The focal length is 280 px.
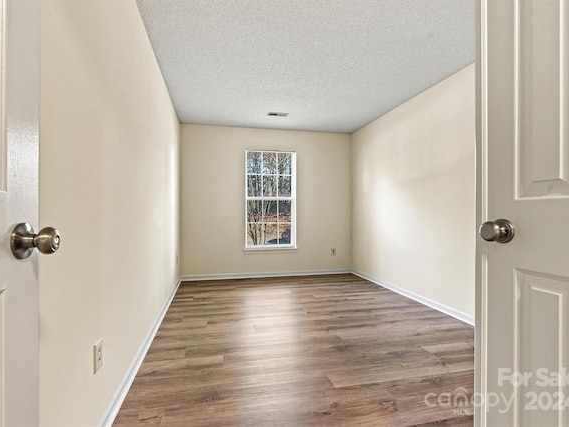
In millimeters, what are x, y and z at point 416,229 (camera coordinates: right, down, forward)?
(1606, 195, 3480)

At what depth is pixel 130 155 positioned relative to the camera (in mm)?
1774

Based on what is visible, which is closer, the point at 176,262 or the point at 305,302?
the point at 305,302

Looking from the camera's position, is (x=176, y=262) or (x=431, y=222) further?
(x=176, y=262)

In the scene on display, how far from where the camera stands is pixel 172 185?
11.7ft

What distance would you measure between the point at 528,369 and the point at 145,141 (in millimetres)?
2396

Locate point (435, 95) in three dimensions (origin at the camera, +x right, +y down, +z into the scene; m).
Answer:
(1.67, -1.30, 3.16)

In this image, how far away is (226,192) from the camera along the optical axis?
183 inches

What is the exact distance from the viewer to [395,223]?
3.91 m

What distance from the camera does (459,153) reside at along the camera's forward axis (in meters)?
2.84

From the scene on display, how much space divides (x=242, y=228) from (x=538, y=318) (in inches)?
167

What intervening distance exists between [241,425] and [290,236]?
3.61 metres

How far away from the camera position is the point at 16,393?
21.2 inches

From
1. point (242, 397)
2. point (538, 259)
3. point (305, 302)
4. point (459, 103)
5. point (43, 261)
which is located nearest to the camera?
point (538, 259)

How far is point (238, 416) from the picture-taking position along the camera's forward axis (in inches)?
58.1

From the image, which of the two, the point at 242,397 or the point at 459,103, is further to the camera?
the point at 459,103

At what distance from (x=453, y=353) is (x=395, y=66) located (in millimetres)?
2586

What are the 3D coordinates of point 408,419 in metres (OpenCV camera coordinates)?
(0.64, 1.07, 1.48)

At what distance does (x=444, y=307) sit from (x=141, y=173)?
320 centimetres

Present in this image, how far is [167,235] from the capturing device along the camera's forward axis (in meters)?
3.17

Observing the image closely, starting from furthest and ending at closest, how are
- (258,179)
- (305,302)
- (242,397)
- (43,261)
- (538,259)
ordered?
(258,179) > (305,302) > (242,397) > (43,261) > (538,259)

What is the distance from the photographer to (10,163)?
54 cm

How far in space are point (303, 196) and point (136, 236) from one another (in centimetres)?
332
